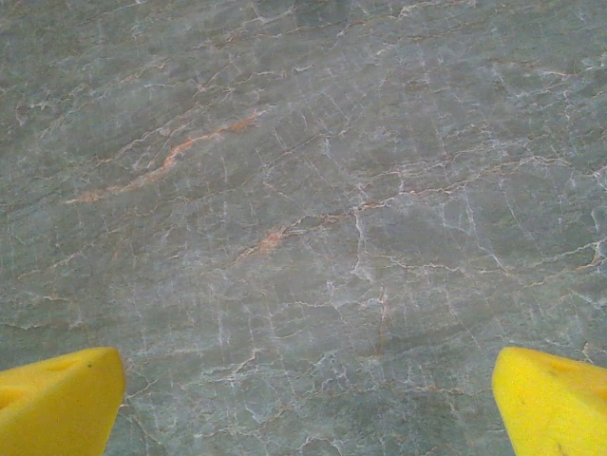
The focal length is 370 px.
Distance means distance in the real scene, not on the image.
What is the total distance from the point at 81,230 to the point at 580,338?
348 millimetres

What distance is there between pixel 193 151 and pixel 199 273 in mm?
99

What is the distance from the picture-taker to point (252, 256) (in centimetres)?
25.6

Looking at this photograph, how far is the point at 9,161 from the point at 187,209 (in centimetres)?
19.8

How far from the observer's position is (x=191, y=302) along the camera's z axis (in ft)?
0.84

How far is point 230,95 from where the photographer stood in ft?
0.99

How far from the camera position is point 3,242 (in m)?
0.31

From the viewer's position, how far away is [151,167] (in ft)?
0.98

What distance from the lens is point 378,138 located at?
0.26 metres

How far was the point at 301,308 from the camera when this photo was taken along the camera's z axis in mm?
238

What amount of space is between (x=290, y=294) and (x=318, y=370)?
50 millimetres

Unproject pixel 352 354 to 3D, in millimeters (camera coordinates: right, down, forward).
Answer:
(30, 76, 222)

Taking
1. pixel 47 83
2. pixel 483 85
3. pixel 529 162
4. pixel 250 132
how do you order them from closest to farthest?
1. pixel 529 162
2. pixel 483 85
3. pixel 250 132
4. pixel 47 83

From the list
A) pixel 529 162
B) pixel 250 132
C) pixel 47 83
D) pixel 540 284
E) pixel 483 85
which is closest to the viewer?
pixel 540 284

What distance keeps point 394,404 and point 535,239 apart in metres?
0.13

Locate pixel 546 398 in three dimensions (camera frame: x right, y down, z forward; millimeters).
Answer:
(49, 34, 74)

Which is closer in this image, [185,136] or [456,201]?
[456,201]

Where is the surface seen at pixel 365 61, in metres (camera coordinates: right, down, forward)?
(0.047, -0.127, 0.281)

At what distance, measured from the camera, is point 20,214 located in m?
0.32

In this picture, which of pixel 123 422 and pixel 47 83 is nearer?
pixel 123 422

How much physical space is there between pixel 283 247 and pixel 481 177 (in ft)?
0.45

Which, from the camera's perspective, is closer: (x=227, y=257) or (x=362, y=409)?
(x=362, y=409)

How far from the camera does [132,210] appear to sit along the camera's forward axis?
291mm
